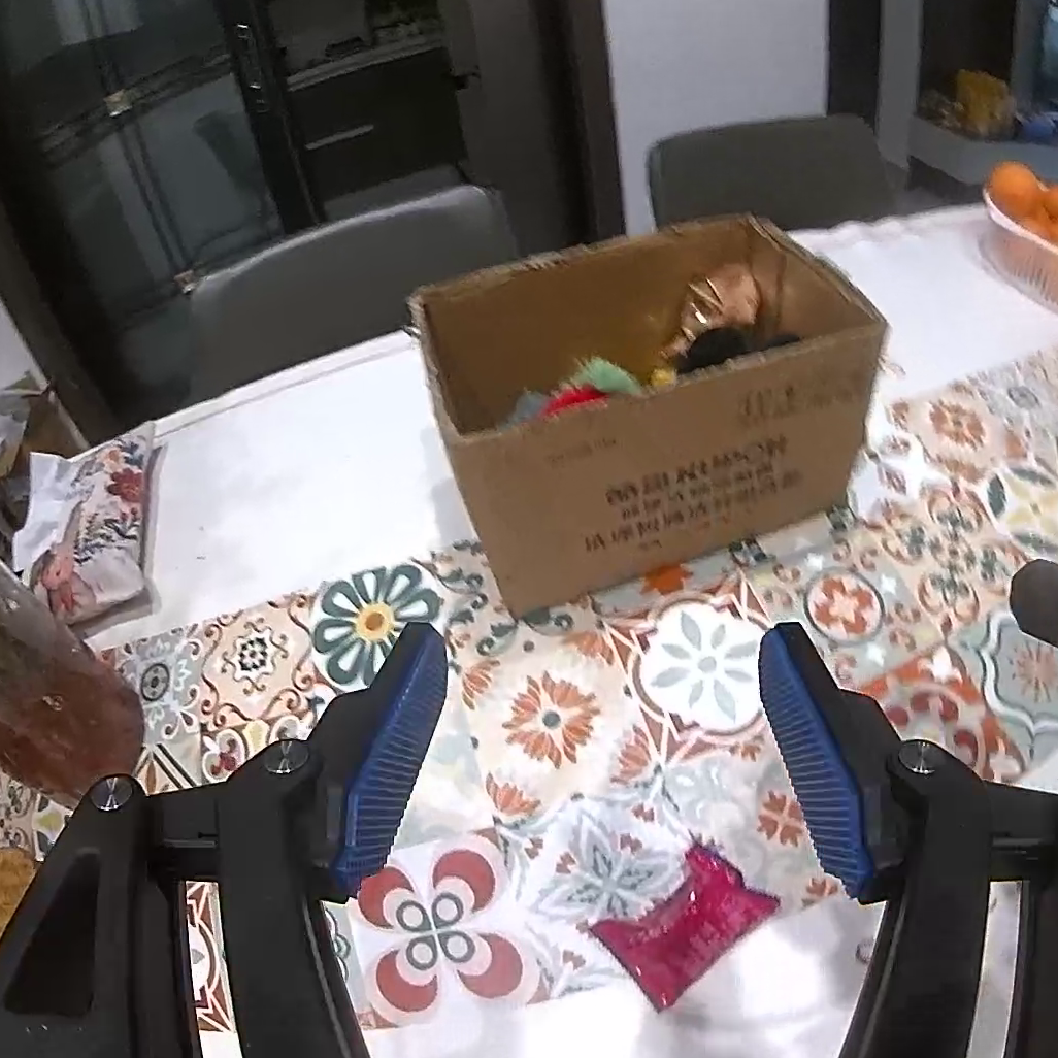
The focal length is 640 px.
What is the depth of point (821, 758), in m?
0.084
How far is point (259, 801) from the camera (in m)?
0.067
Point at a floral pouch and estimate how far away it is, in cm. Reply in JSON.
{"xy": [95, 526], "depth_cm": 39.6}
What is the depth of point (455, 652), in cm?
36.5
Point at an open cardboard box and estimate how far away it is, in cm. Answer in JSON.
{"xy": [662, 464], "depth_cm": 31.6}
